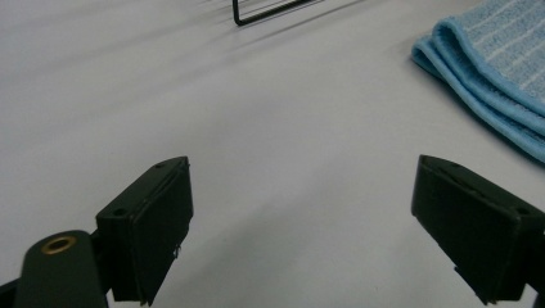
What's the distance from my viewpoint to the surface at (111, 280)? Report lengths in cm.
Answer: 6 centimetres
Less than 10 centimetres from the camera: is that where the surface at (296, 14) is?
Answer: no
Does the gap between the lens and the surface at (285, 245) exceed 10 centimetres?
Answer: yes
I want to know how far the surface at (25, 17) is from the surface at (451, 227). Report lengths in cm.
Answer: 33 centimetres
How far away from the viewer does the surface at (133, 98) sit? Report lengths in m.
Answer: 0.19 metres
